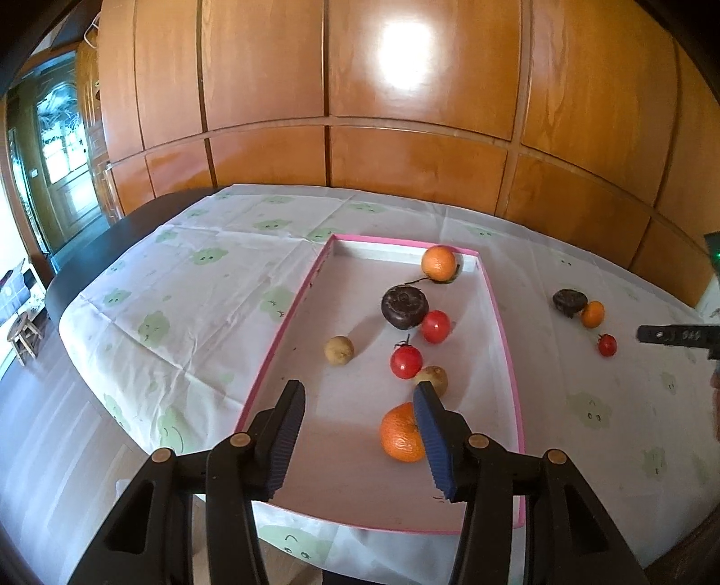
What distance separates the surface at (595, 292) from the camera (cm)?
Depth: 32.8 cm.
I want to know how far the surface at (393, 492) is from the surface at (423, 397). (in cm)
Around 9.7 cm.
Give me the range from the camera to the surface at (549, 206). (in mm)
Looks like 435 mm.
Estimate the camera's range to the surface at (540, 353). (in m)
Its depth is about 0.239 m.
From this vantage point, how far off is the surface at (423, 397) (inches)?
4.1 in or so.
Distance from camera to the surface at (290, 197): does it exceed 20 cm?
Yes.
